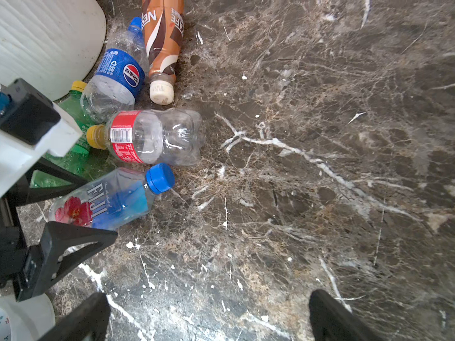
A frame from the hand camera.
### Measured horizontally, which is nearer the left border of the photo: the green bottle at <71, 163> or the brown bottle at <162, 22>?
The green bottle.

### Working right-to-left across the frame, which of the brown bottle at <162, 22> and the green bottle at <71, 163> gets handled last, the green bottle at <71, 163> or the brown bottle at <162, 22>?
The green bottle.

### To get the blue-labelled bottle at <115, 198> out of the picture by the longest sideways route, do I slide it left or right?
Right.

